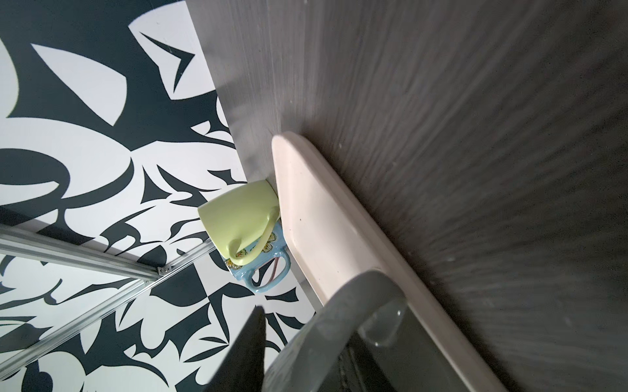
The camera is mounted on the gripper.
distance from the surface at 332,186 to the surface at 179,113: 385 millimeters
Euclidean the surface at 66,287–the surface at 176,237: 268 millimeters
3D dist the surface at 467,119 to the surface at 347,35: 46 millimeters
